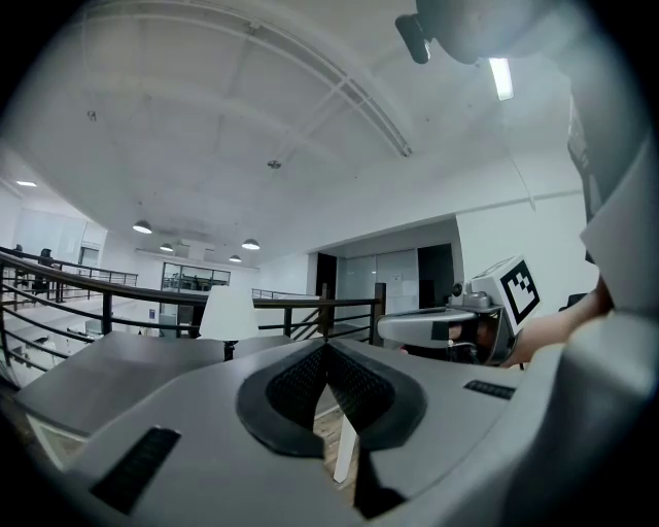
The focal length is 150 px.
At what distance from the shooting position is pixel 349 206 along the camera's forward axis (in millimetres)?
3152

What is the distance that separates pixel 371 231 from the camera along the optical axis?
2.714 m

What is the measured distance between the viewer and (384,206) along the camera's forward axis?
2542 mm

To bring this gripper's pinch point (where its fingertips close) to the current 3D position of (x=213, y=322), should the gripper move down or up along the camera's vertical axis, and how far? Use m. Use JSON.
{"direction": "down", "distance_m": 0.134}

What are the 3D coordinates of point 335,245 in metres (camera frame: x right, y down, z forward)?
(0.182, -0.442, 3.495)

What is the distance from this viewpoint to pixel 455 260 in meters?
3.096

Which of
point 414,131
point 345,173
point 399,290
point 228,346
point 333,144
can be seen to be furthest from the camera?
point 399,290

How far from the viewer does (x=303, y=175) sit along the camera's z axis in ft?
10.659

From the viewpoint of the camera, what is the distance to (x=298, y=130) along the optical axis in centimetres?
211.1

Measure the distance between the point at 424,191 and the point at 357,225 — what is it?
1335mm

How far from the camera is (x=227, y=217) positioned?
4.717 m

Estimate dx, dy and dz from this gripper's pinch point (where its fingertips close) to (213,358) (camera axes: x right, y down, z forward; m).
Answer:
(-0.586, 0.426, 0.508)

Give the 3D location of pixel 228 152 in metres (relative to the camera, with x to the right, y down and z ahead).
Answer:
(-2.006, -2.280, 2.433)

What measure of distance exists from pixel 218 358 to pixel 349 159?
349.7 centimetres

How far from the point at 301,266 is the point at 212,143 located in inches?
151.43

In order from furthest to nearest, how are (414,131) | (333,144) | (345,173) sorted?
(345,173) → (333,144) → (414,131)

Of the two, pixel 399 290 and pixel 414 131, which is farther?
pixel 399 290

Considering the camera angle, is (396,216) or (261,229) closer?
(396,216)

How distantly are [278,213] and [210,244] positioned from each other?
344.7 cm

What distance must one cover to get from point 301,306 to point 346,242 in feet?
6.940

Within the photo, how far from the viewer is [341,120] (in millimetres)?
1918

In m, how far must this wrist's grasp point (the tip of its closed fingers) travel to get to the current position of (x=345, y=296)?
5.486

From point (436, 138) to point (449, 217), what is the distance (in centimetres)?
136.0

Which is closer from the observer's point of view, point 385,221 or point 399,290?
point 385,221

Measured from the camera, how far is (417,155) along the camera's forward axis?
2116 mm

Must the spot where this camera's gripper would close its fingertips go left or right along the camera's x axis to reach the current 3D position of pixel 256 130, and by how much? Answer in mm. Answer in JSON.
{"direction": "left", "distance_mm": 1217}

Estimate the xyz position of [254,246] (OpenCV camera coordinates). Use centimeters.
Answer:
(-213.0, -54.5, 433.3)
